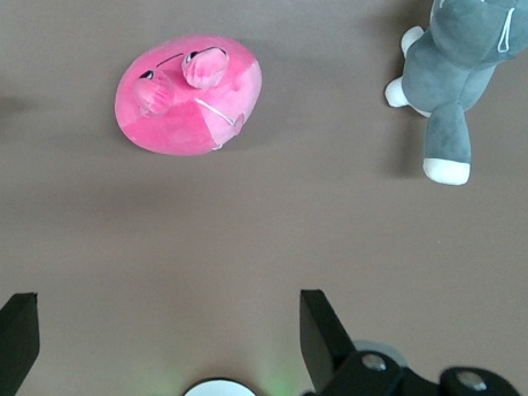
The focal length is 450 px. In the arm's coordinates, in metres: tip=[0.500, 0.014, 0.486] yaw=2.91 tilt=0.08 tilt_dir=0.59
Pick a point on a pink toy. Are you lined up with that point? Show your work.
Pink toy: at (187, 94)
Where the gripper would land: (204, 132)
Offset right in the image ≈ -0.016 m
Offset up in the image ≈ 0.048 m
Image right, in the arm's axes = (cos(yaw), sin(yaw)) = (cos(2.91), sin(2.91)) = (-0.973, 0.230)
Image up, in the arm's axes = (-sin(yaw), cos(yaw)) = (-0.230, -0.973)
Move = offset right · image right + offset up · image up = -0.016 · (-0.973, 0.230) + 0.048 · (-0.230, -0.973) = (0.005, -0.050) m
Goal = tip + move = (0.500, 0.014) + (0.005, -0.050) = (0.505, -0.036) m
Distance to move = √(0.005² + (-0.050)²) = 0.050 m
Lined up (within 0.02 m)? 0.050 ≥ 0.02, so no
